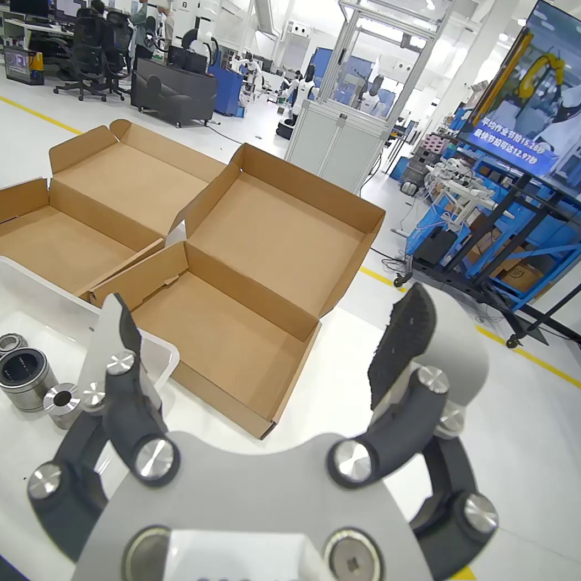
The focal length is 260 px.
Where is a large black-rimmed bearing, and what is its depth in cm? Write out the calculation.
Pixel: (23, 374)
Opposite edges: (7, 353), (43, 397)
Size in the image = √((43 - 7)² + (397 - 353)²) = 57 px
Physical size ≈ 6.5 cm
Distance = focal length × physical size / size in the image = 260 × 6.5 / 57 = 29.6 cm
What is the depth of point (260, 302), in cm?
51.3
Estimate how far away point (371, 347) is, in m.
0.549
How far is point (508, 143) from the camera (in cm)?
138.8
